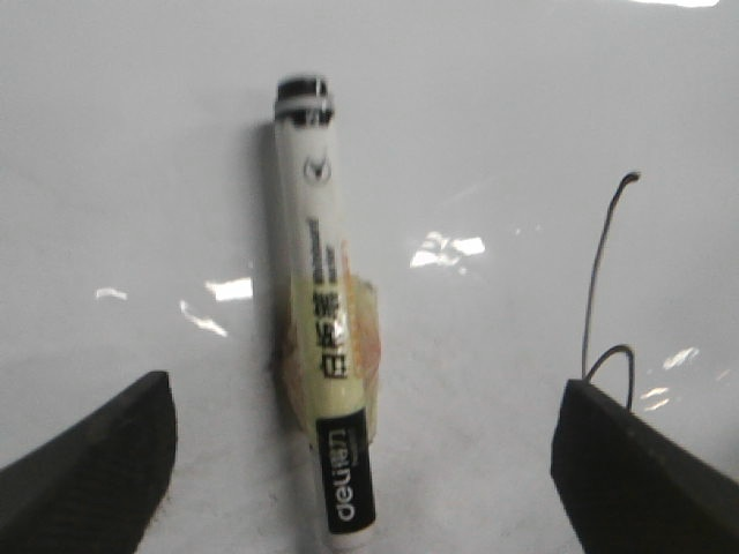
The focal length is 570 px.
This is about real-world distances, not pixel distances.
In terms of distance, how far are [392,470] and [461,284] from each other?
5.9 cm

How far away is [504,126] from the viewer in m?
0.185

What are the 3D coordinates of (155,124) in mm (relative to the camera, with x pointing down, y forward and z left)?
(-32, 141, 53)

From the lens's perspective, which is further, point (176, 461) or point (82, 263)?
point (82, 263)

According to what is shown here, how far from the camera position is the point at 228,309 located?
151 mm

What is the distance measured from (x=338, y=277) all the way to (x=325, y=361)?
2.0 centimetres

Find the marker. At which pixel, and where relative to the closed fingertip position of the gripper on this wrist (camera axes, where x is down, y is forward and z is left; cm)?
(325,347), offset (-1.0, 2.0, 1.0)

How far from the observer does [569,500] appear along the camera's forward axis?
0.108 metres

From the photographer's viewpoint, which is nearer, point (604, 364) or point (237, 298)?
point (237, 298)

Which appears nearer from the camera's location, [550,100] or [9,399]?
[9,399]

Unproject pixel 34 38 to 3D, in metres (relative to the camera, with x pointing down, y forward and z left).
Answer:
(-0.048, 0.129, 0.075)

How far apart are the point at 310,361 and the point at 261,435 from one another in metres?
0.032

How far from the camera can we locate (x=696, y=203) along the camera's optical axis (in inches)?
8.88

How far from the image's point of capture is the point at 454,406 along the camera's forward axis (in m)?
0.175

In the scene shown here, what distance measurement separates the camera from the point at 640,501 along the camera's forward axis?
85 millimetres

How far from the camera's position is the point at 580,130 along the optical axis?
20.0cm

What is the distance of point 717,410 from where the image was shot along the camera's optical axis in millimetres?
223

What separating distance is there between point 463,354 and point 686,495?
0.103 m
